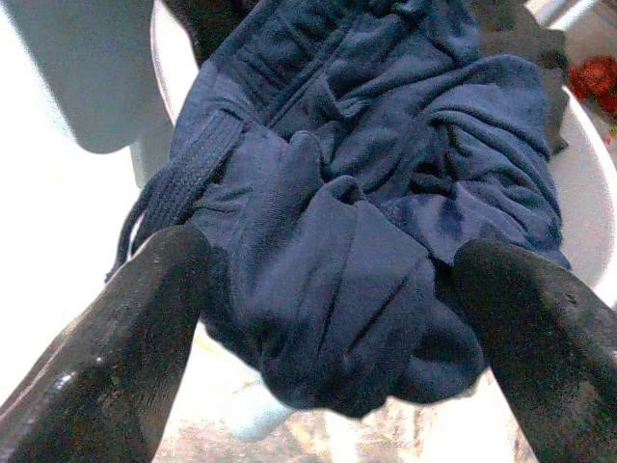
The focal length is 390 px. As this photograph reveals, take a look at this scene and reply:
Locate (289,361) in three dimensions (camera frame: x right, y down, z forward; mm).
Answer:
(-6, 35, 105)

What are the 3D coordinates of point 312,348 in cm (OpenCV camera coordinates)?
(0.1, 3.2, 10.5)

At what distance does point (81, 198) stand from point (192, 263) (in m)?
0.723

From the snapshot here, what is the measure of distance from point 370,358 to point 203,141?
0.094 metres

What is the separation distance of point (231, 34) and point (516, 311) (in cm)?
15.3

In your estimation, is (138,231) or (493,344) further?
(138,231)

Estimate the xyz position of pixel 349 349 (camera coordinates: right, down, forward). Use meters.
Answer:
(0.011, 0.033, 0.108)

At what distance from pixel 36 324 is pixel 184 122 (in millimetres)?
596

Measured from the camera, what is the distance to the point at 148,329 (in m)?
0.066

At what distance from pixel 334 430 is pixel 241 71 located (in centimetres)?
66.9

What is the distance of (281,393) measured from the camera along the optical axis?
10.9 centimetres

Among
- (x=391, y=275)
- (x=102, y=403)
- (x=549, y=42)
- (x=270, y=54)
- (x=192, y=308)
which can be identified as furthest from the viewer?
(x=549, y=42)

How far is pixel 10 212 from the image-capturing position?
0.641 metres

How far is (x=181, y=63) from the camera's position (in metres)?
0.152

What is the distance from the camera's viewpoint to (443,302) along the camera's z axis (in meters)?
0.120

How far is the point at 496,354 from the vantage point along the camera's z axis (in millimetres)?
88

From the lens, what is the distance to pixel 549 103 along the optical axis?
222 millimetres

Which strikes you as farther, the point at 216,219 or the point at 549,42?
the point at 549,42

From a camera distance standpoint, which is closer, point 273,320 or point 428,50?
point 273,320

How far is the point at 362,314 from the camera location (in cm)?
10.9

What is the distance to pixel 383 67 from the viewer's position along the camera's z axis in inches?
8.00

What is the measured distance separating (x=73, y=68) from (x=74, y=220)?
56.1 centimetres

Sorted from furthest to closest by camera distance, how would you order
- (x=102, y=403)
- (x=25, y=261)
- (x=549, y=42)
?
(x=25, y=261) → (x=549, y=42) → (x=102, y=403)
